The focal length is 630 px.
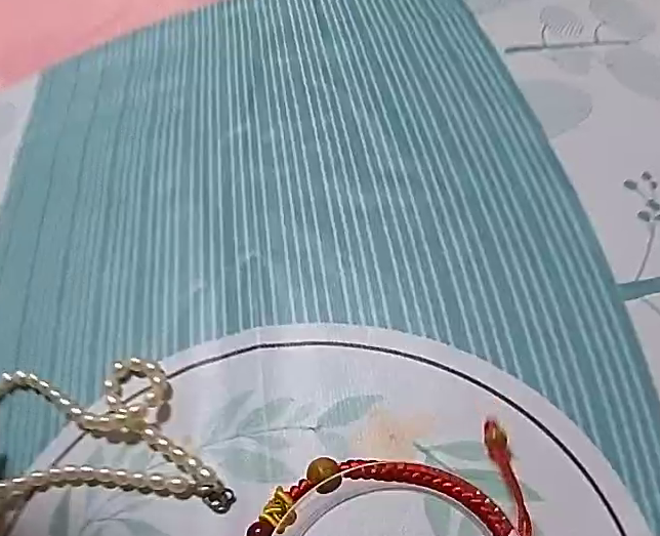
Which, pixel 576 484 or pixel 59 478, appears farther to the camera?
pixel 59 478

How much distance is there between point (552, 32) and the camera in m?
0.266

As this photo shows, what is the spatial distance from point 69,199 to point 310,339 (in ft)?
0.449

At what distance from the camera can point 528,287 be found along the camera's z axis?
0.187m

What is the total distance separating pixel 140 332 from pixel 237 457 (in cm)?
6.0

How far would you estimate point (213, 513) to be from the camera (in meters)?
0.160

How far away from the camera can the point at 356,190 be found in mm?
223

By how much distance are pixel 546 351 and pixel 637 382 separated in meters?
0.029

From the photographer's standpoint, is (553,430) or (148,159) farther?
(148,159)

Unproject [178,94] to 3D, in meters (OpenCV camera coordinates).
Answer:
(-0.068, -0.084, 0.286)

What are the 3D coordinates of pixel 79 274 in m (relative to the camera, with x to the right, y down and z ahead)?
(-0.095, 0.000, 0.228)

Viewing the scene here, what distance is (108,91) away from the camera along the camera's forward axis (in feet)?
0.998

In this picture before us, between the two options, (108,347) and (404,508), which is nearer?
(404,508)

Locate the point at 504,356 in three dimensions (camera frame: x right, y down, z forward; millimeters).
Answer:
(50, 23, 174)

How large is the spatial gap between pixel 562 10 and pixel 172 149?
0.641 ft

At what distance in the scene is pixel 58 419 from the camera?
189 mm

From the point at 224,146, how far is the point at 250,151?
0.043 ft

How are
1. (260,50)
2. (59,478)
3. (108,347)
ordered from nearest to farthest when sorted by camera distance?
(59,478) → (108,347) → (260,50)

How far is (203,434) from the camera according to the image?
176mm

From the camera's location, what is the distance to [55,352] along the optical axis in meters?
0.206

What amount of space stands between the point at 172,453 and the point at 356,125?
0.470 ft

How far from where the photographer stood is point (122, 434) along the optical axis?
0.181 meters

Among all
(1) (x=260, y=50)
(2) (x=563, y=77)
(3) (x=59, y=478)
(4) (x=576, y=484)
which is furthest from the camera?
(1) (x=260, y=50)
